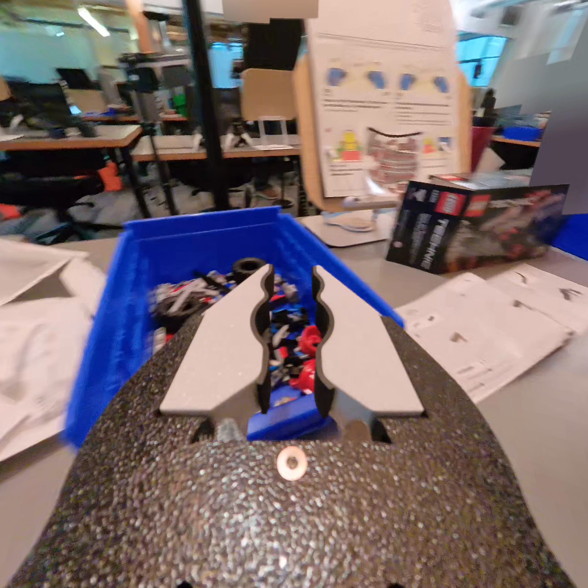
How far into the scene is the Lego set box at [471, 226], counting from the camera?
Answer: Somewhere near 38.0 centimeters.
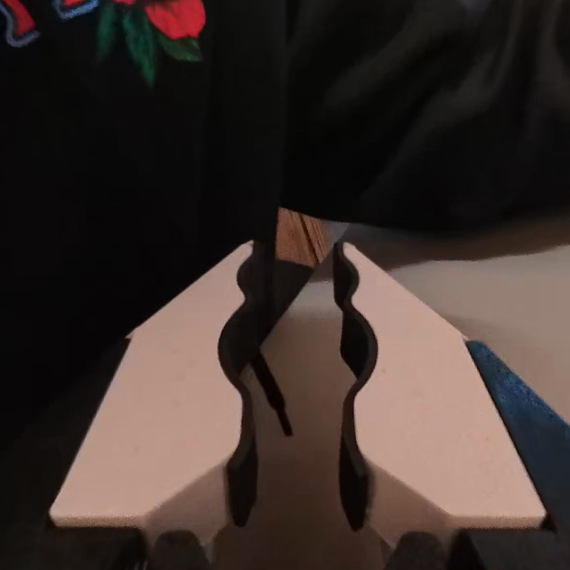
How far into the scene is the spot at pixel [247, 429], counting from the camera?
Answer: Somewhere near 7.5 centimeters.
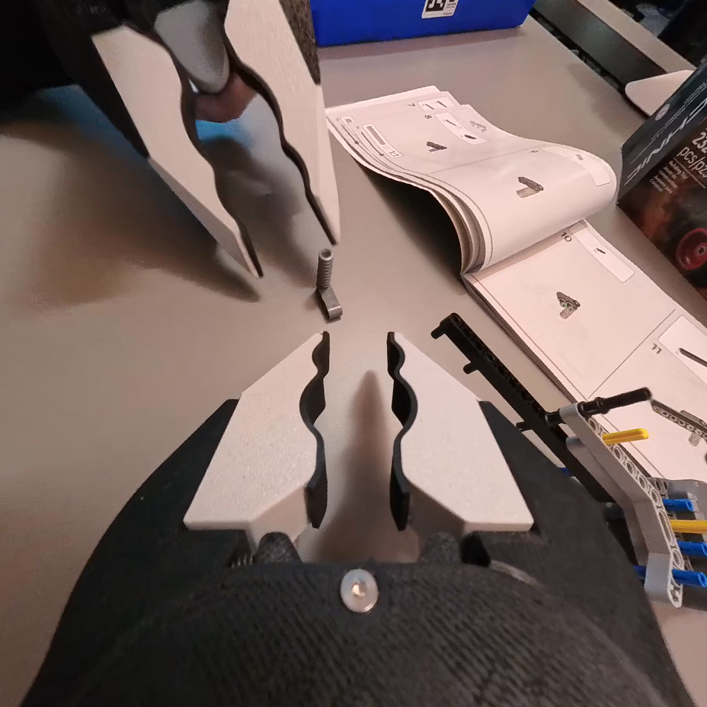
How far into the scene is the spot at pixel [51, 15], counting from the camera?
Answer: Somewhere near 12.6 centimeters.
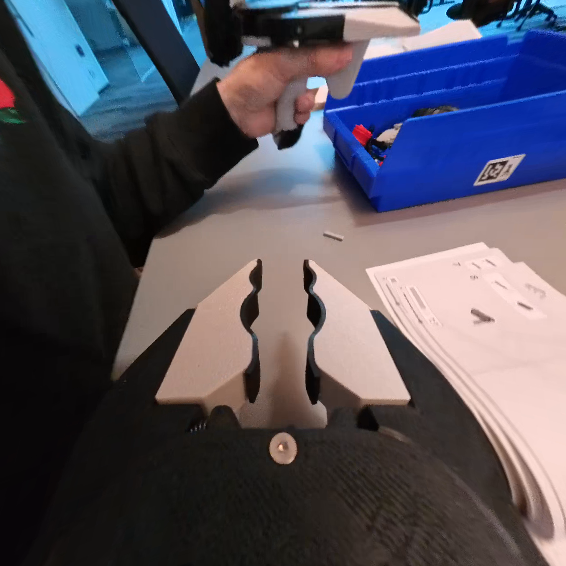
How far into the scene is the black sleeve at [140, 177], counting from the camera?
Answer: Somewhere near 26.6 centimeters.
